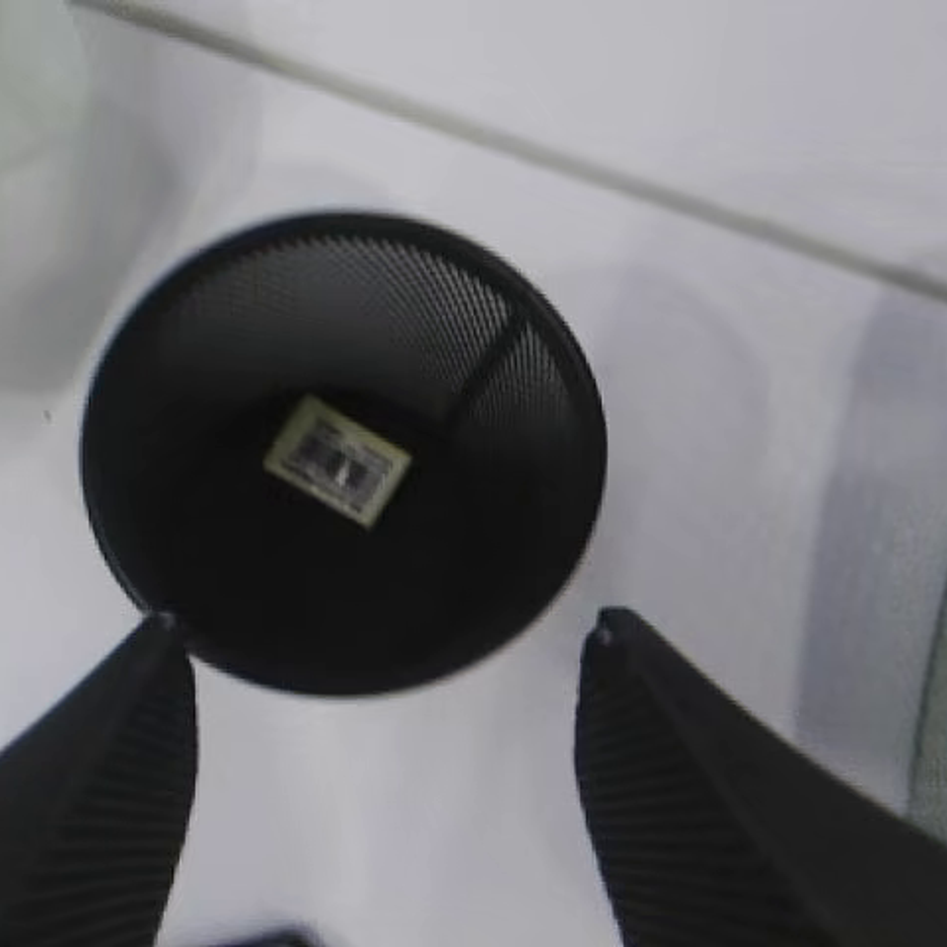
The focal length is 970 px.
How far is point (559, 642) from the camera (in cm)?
24.7
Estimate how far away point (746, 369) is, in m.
0.27
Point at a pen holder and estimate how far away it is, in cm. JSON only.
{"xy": [346, 452], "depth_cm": 24.4}
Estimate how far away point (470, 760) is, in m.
0.24
